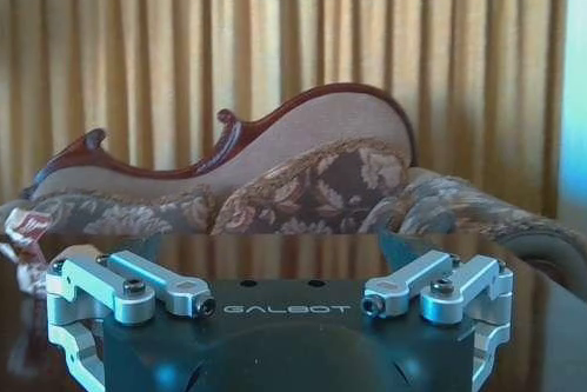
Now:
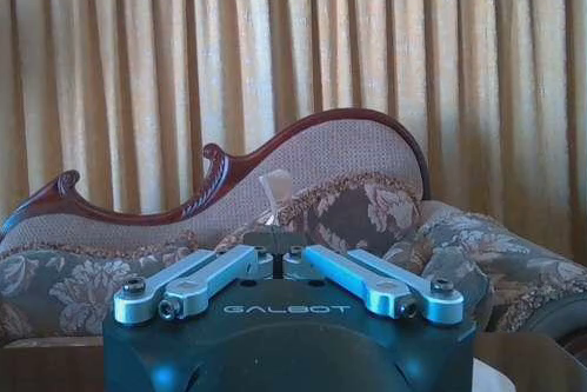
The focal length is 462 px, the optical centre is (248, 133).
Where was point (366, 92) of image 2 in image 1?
[365, 70]
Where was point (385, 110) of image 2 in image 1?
[381, 86]
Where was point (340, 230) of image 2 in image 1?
[337, 186]
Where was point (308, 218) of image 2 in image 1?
[310, 175]
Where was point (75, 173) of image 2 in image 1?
[103, 131]
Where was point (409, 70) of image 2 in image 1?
[406, 52]
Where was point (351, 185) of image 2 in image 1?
[348, 148]
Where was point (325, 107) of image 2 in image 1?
[326, 82]
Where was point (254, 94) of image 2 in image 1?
[263, 68]
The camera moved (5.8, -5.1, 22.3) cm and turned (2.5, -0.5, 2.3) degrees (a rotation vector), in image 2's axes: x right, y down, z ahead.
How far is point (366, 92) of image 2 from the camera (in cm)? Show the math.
In image 1: (365, 70)
Lens distortion: small
With the camera's turn undone = (365, 70) rotated by (-2.5, 0.5, -2.3) degrees = (366, 86)
Shift in y = 86 - 92 = -6 px, too small to triangulate
Estimated depth ≈ 229.2 cm
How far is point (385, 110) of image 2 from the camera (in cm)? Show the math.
In image 1: (381, 86)
Lens distortion: small
With the camera's turn undone = (381, 86) rotated by (-2.5, 0.5, -2.3) degrees = (383, 101)
Shift in y = 101 - 110 = -9 px, too small to triangulate
Estimated depth ≈ 227.5 cm
